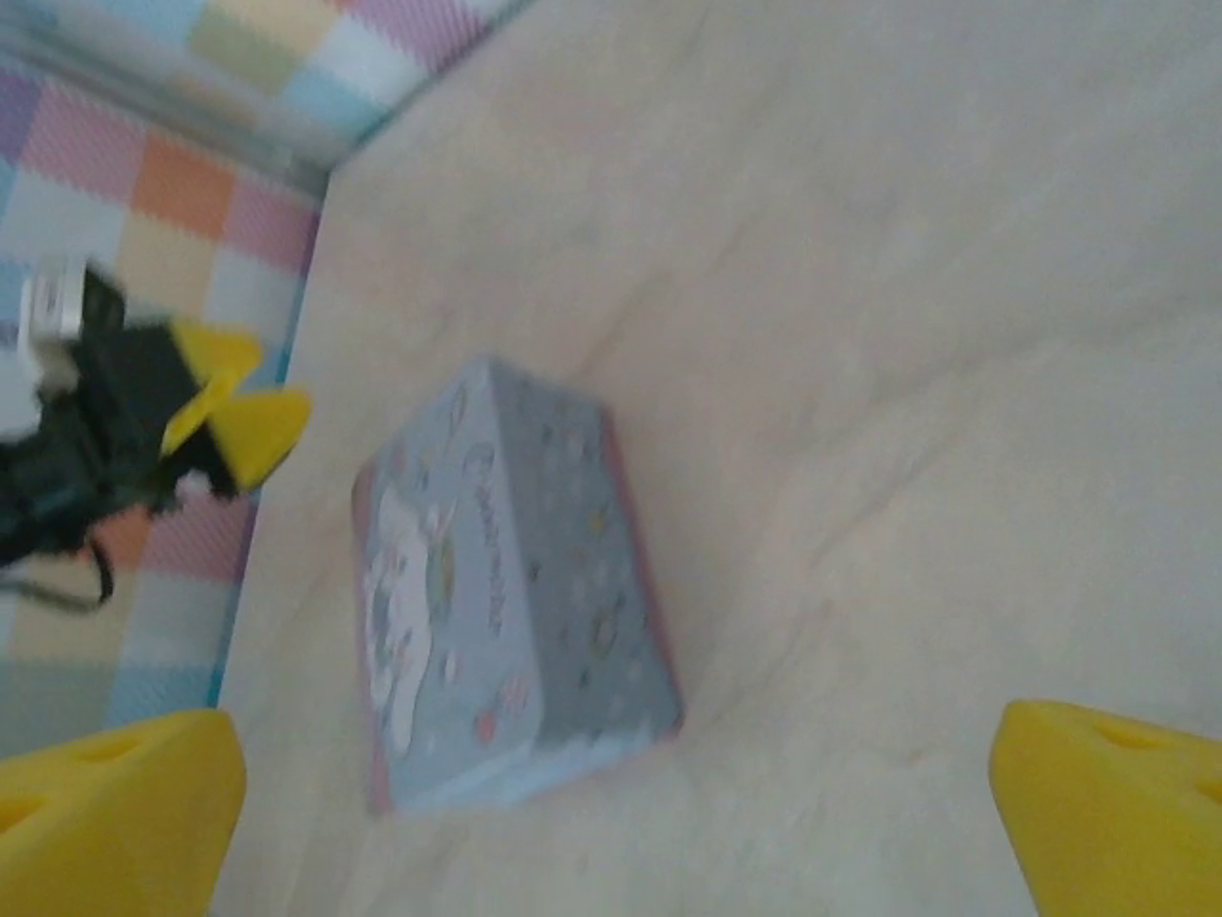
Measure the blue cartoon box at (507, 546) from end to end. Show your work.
Actual span ≈ 18.0 cm
Opposite edges: (492, 360), (529, 793)
Apparent span = sqrt((529 - 492)^2 + (793 - 360)^2) = 435 px
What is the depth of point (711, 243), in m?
0.351
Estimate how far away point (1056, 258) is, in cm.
23.4
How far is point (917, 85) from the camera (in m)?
0.286
